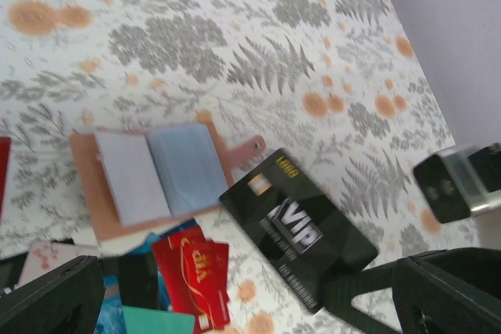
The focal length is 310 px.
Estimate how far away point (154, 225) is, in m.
0.30
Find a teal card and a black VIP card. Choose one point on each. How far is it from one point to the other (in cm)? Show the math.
Teal card: pixel (146, 321), depth ≈ 28.0 cm
Black VIP card: pixel (310, 242), depth ≈ 18.0 cm
Offset across the image ≈ 16.0 cm
Depth offset = 28.0 − 18.0 = 10.0 cm
Total distance = √(offset across the image² + depth offset²) = √(16.0² + 10.0²) = 18.9 cm
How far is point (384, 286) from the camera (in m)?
0.16
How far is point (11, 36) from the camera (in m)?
0.32
